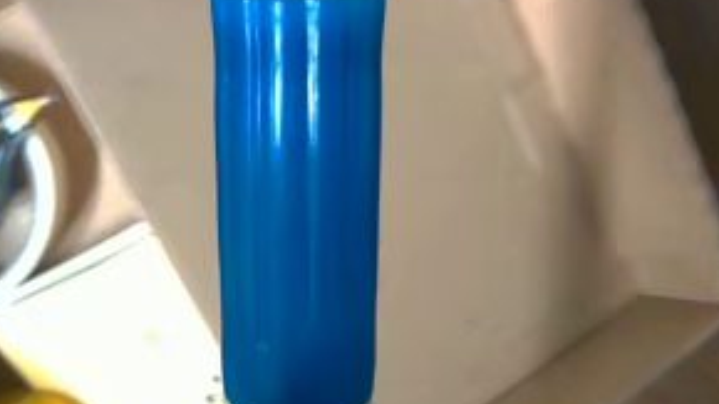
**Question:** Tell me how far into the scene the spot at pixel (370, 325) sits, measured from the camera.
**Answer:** About 8 centimeters

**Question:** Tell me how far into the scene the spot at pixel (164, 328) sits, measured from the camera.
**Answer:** About 29 centimeters

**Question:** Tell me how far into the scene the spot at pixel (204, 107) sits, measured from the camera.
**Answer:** About 21 centimeters

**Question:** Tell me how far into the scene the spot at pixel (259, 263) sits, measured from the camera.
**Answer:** About 7 centimeters

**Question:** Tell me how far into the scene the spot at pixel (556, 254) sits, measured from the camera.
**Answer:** About 24 centimeters

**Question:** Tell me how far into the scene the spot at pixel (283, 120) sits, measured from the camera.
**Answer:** About 7 centimeters

